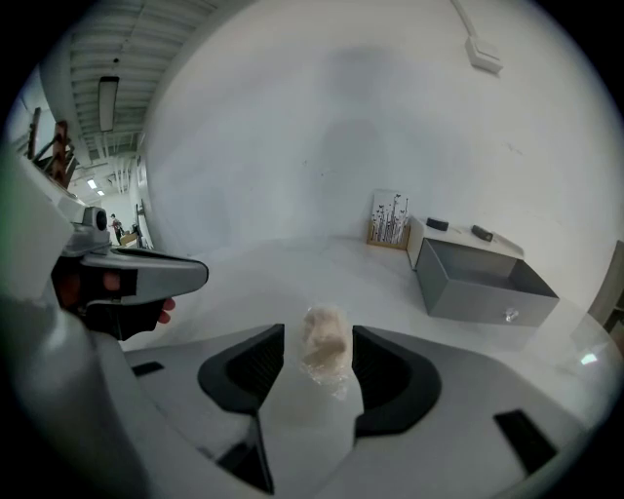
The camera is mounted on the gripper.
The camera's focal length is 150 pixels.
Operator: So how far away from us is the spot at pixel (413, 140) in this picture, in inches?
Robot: Around 10.3 in
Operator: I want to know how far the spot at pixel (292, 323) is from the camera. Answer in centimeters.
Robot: Around 16.3 cm
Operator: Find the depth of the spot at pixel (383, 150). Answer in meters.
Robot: Around 0.302 m
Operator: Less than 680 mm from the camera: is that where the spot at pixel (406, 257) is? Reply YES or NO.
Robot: YES
